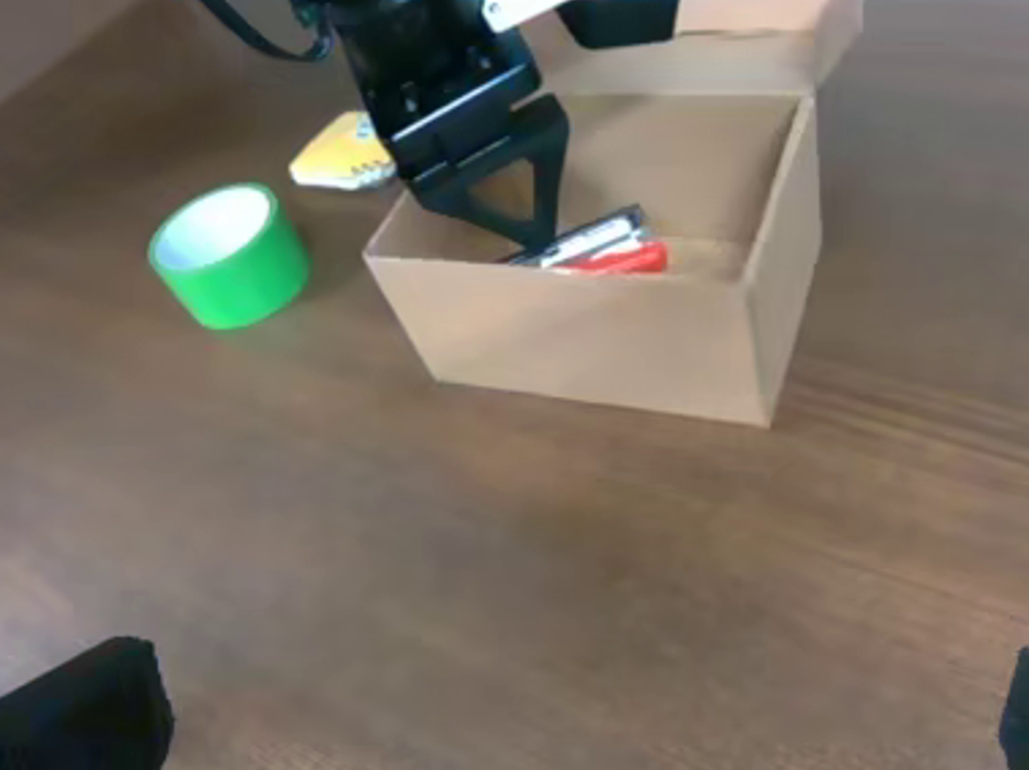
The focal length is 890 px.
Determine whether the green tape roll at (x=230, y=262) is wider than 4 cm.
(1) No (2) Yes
(2) Yes
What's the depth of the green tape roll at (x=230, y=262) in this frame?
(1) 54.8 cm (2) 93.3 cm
(1) 54.8 cm
